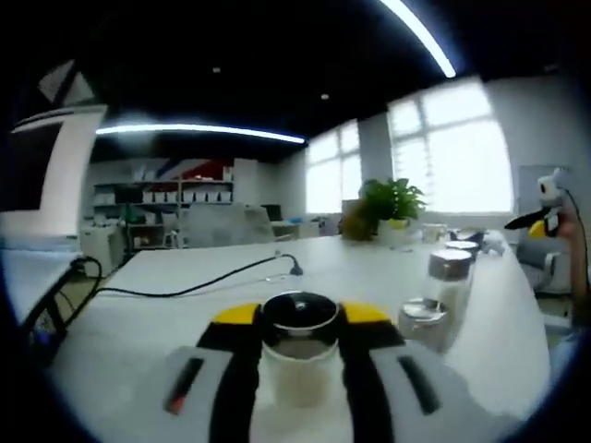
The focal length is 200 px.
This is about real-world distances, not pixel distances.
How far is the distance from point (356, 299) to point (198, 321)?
0.292 metres

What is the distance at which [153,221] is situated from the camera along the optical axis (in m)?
3.760

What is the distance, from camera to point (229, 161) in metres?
4.946

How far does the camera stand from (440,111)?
1.775 metres

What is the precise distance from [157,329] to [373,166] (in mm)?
3200

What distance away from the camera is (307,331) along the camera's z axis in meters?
0.090

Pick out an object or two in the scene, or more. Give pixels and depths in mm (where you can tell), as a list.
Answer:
- seasoning bottle (298, 356): 97 mm
- table (186, 309): 276 mm
- black cable (200, 285)

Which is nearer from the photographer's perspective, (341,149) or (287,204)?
(341,149)

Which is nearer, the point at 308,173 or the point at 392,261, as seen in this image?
the point at 392,261

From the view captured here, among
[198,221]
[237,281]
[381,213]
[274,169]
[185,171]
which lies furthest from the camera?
[274,169]

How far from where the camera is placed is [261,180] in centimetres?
543.8

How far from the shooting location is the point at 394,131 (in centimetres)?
248.7

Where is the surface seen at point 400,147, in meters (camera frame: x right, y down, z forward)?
(1.471, -1.064, 2.443)

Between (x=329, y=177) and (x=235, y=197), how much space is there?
257.8 centimetres

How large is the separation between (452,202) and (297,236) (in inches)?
94.97

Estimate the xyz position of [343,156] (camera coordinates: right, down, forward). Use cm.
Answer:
(81.3, -120.9, 352.6)

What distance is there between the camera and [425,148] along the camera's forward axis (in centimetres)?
209.9

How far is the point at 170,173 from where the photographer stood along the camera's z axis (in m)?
4.028
